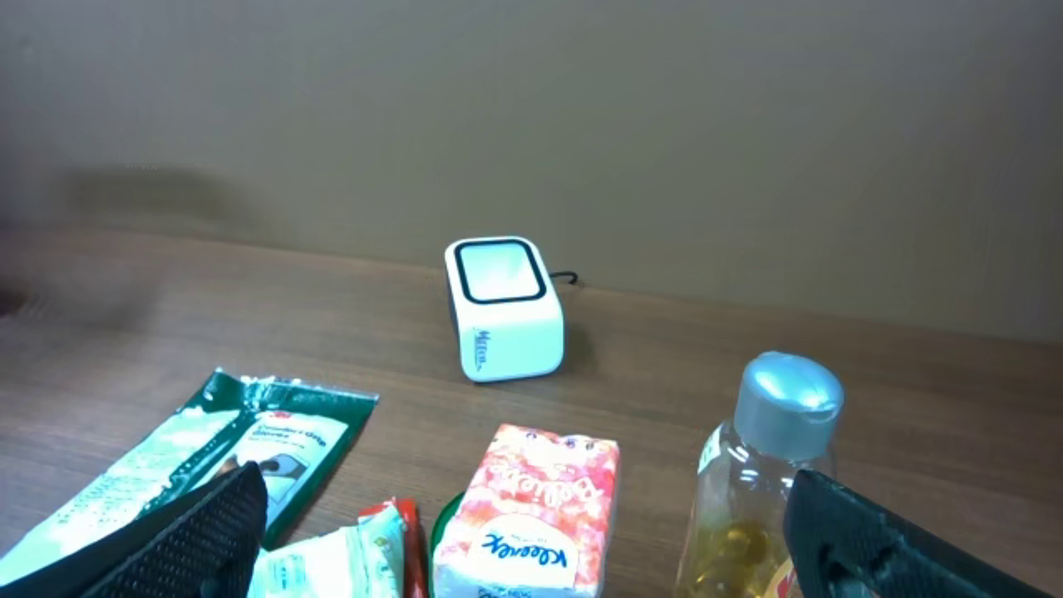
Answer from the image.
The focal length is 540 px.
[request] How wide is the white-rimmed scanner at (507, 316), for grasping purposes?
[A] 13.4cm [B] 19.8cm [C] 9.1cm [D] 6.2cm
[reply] [C] 9.1cm
